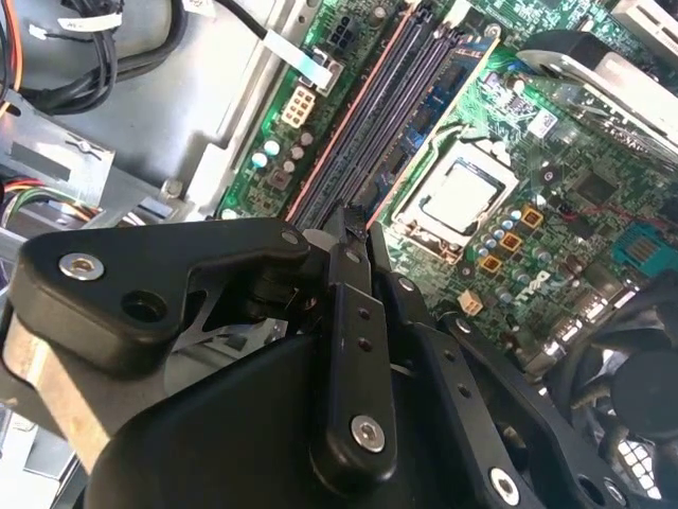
point <321, 355> depth from viewpoint ... 0.082 m
point <555, 130> depth ... 0.230 m
distance from camera to point <429, 382> ... 0.084 m
point <195, 187> depth (from camera) ... 0.250 m
range to point <222, 140> ... 0.248 m
point <624, 191>/point <382, 353> closer to camera ... Point <382, 353>
